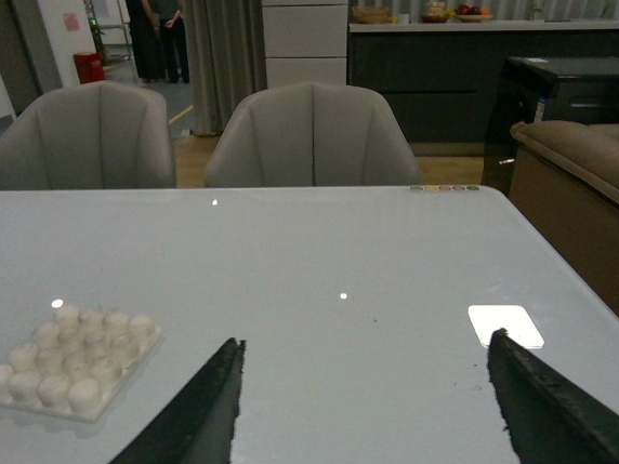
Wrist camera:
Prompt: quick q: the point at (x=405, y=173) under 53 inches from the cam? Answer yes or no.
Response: Yes

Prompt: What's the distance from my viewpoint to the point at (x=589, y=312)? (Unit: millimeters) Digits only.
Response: 524

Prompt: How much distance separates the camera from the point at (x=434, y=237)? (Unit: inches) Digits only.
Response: 27.6

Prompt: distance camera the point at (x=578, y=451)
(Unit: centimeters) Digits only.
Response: 6.8

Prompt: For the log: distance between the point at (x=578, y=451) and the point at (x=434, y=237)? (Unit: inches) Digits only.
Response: 25.7

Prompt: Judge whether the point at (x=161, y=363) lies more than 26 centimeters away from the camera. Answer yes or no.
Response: Yes

